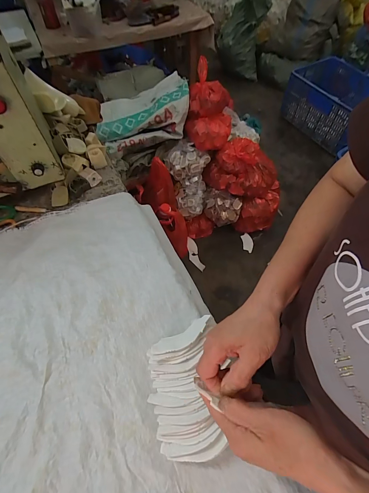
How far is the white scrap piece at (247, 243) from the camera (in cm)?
145.5
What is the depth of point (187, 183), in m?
1.26
